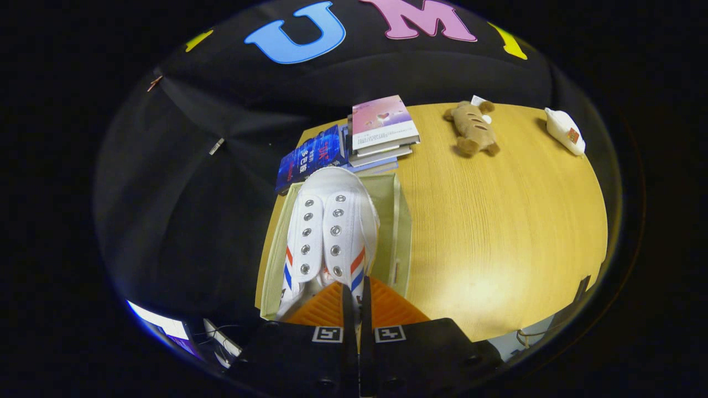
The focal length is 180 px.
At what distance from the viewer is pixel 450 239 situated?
12.84 inches

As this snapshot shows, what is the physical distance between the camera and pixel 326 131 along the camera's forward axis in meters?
0.55

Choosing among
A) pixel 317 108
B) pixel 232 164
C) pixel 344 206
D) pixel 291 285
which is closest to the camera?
pixel 291 285

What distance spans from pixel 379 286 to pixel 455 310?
0.858 feet

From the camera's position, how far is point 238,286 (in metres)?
0.68

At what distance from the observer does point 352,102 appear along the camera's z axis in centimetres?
60.9

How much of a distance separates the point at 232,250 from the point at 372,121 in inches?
34.29

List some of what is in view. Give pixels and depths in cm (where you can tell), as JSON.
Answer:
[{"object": "brown plush toy", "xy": [472, 129], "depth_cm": 35.1}, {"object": "lit screen", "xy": [166, 327]}, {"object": "blue book", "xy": [312, 155], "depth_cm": 52.1}, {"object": "white canvas shoe", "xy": [332, 221], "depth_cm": 14.7}, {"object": "wooden table", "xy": [498, 232], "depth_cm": 28.6}]

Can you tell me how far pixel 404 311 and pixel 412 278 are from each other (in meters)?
0.26

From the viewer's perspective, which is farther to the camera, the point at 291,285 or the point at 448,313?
the point at 448,313

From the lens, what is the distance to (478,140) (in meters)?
0.34

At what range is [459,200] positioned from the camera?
35.4 centimetres

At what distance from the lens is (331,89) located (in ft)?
1.80

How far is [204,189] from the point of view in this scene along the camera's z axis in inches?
23.99

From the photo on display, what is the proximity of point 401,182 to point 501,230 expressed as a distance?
0.27m

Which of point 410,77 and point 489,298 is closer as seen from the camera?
point 489,298

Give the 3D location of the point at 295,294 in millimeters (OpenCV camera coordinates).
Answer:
(-49, 77, 118)

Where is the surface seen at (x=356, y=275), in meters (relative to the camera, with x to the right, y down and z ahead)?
(-0.002, 0.060, 0.127)
